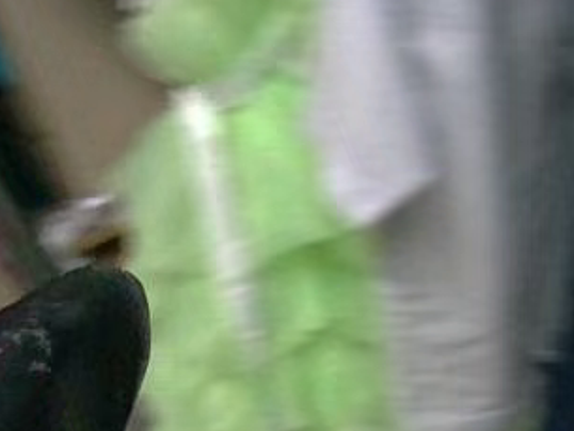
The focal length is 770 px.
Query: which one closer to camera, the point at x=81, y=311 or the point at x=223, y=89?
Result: The point at x=81, y=311
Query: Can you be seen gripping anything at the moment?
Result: No, I can't see anything being held in my gripper.
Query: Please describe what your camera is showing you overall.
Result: I see a blurry close-up of fabric that looks like clothing, with a light green piece in the middle and white and grey cloth to its right. A dark, rounded shape that is probably part of my gripper pokes in at the lower left. Behind it on the left there is a brownish surface.
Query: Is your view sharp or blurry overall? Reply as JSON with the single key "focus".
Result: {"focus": "blurry"}
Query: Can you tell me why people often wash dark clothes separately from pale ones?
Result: People separate them because dye from dark clothes can run and stain the pale ones.
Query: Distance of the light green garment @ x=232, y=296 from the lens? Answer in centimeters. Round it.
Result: 60 cm
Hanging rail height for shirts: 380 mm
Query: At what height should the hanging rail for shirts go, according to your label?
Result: The hanging rail for shirts should go at a height of 380 mm.
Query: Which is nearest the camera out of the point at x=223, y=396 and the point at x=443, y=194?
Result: The point at x=443, y=194
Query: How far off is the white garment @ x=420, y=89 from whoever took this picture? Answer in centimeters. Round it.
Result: 40 cm
